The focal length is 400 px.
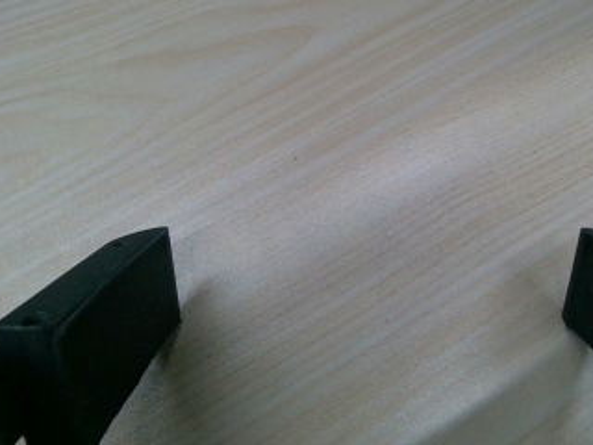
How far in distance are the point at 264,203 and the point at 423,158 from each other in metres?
0.06

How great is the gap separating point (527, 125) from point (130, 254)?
0.476 feet

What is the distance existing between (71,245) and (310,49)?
0.12 m

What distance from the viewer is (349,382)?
116 millimetres

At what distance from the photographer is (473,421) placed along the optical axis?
0.355 feet

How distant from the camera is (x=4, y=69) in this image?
0.610 ft

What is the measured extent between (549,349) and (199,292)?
4.31 inches

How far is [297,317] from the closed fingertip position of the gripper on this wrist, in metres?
0.03

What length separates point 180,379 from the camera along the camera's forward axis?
0.393ft

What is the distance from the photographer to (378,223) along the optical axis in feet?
0.45

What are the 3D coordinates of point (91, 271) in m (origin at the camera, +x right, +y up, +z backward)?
(-0.038, -0.009, -0.078)

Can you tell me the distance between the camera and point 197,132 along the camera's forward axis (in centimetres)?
15.8

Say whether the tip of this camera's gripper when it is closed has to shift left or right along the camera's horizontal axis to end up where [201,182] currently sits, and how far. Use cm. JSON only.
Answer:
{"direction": "left", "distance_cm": 5.4}

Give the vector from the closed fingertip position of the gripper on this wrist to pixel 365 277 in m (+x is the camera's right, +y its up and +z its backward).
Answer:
(0.002, -0.010, -0.017)

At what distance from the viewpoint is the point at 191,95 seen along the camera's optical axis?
0.17 meters

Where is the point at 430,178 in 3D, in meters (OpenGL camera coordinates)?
(0.049, 0.016, -0.142)

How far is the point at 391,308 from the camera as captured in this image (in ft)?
0.41

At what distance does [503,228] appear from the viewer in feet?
0.43

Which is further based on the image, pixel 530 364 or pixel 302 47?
pixel 302 47

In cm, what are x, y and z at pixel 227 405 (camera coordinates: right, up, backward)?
(-2.0, -5.3, -11.8)

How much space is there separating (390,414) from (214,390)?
0.05 meters

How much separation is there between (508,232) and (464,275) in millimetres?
23

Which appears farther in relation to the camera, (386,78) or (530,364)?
(386,78)

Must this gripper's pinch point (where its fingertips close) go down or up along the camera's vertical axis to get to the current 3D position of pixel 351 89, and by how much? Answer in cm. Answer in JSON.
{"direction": "up", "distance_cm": 6.1}
